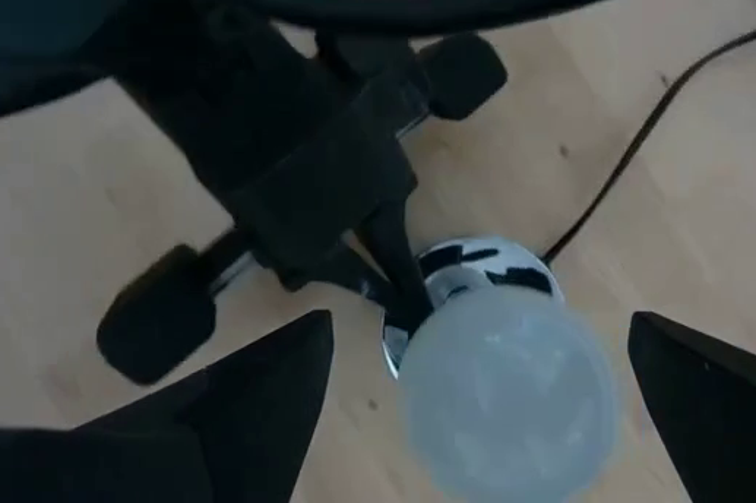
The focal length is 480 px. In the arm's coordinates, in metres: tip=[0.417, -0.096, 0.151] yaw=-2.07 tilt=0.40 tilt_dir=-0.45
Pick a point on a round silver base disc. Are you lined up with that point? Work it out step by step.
Round silver base disc: at (465, 263)
Spot straight below the gripper: (460, 289)
Gap right in the picture: about 0.003 m
Gap up in the picture: about 0.014 m
Picture right, in the arm's axes = (cos(yaw), sin(yaw)) = (cos(-2.07), sin(-2.07)) = (-0.479, -0.878)
Picture up, in the arm's axes = (-sin(yaw), cos(yaw)) = (0.878, -0.479)
Move = gap right * picture right + gap up * picture up = 0.003 * (-0.479, -0.878) + 0.014 * (0.878, -0.479) = (0.011, -0.009) m
Goal = tip + move = (0.417, -0.096) + (0.011, -0.009) = (0.428, -0.105) m
Length of the move = sqrt(0.011^2 + (-0.009)^2) = 0.014 m
Lined up (within 0.02 m)? 0.014 < 0.02, so yes
